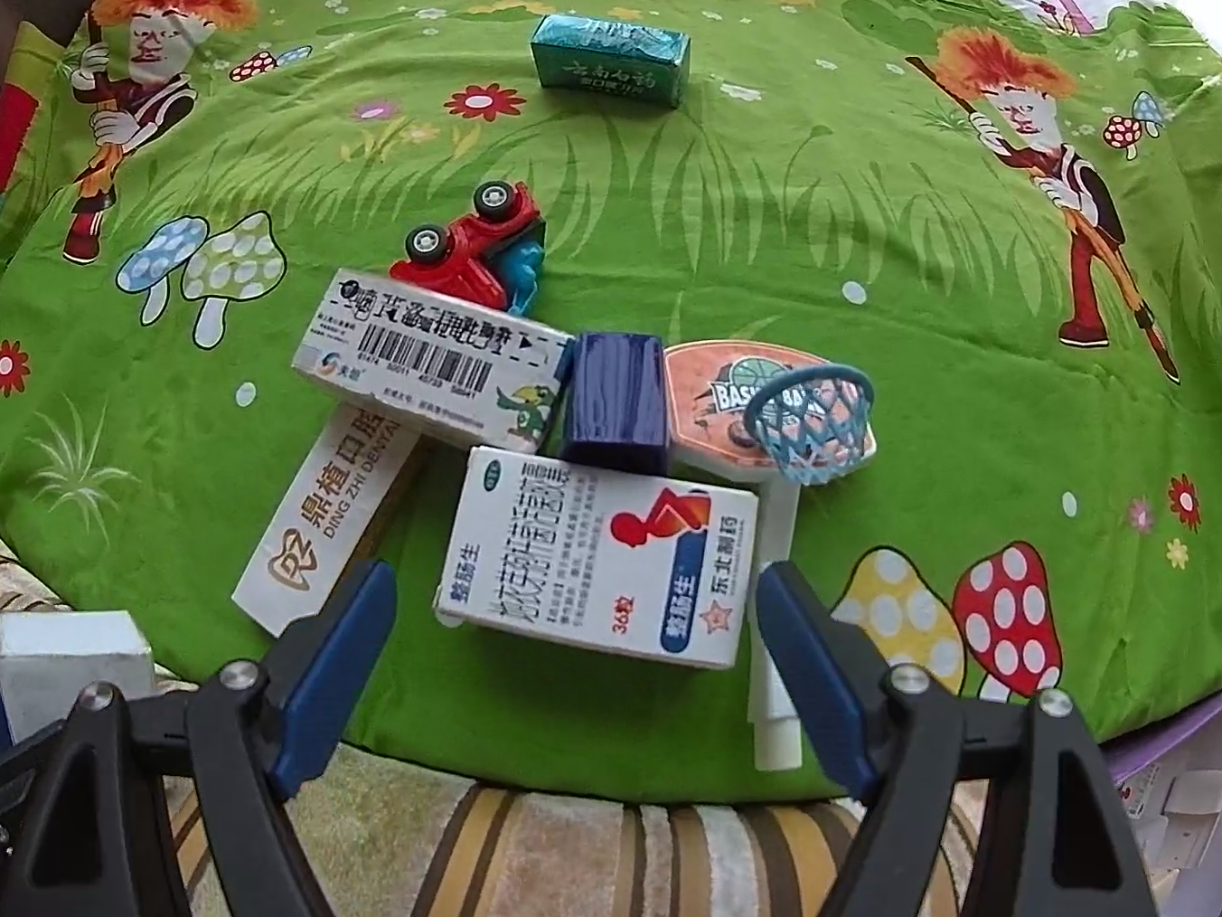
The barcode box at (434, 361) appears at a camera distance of 14 centimetres.
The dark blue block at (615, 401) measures 2 centimetres across.
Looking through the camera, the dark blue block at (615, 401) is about 12 centimetres away.
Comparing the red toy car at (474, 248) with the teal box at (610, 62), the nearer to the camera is the red toy car.
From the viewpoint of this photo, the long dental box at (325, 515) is 15 centimetres away.
